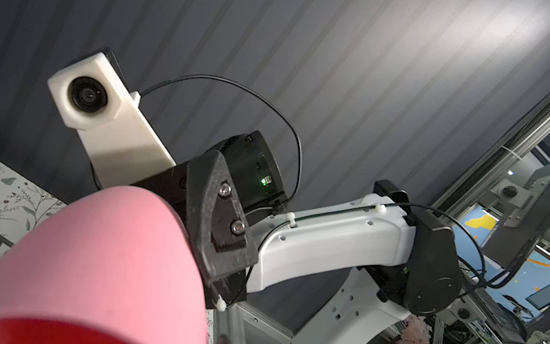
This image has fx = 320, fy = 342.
the depth at the point at <376, 193>?
=> 41.5 cm
What's the length of the vector from the point at <471, 313> to the point at <376, 193>?
=> 62.3 cm
From the point at <249, 322>, how far is the point at <23, 226>?
=> 53.5 cm
How far back is the point at <471, 313> relative to the point at <23, 226>, as seen by the camera?
=> 38.9 cm
If I'm looking through this camera, how far away is the point at <374, 285>?
=> 41.4 cm
Estimate depth: the point at <330, 6>.
=> 60.1 cm
I'm wondering how far the point at <374, 285> is from the point at <134, 250>.
=> 38.3 cm
